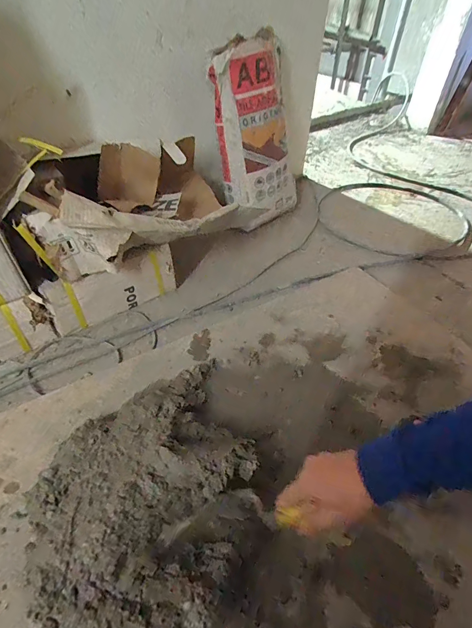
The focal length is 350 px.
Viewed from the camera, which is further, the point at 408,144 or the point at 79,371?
the point at 408,144

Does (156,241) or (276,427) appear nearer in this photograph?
(276,427)

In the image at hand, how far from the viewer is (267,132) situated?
1.050 m

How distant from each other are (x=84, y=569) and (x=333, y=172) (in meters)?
1.616

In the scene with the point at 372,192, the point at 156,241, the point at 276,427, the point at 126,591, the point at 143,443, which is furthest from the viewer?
the point at 372,192

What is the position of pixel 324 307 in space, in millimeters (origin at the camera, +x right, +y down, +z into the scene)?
(223, -17, 889)

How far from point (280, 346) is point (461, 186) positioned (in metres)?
1.312

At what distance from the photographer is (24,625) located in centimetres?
44.5

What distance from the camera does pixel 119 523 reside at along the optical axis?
482 millimetres

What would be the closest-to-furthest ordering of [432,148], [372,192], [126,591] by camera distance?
1. [126,591]
2. [372,192]
3. [432,148]

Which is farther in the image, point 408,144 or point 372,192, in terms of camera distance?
point 408,144

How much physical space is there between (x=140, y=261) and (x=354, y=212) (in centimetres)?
86.9

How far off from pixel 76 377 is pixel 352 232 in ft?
3.235

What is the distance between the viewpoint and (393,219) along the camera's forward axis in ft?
4.269

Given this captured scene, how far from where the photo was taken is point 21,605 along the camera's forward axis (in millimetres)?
461

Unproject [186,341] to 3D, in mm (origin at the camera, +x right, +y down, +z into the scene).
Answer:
(-112, 63, 803)

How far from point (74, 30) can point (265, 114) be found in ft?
1.651

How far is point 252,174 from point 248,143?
93 millimetres

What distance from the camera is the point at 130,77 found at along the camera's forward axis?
88.6 centimetres

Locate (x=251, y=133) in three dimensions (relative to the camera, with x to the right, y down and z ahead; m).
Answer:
(0.044, -0.517, 1.014)

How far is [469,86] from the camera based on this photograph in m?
1.712

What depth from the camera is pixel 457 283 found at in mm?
1017

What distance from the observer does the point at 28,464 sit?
59.3 centimetres
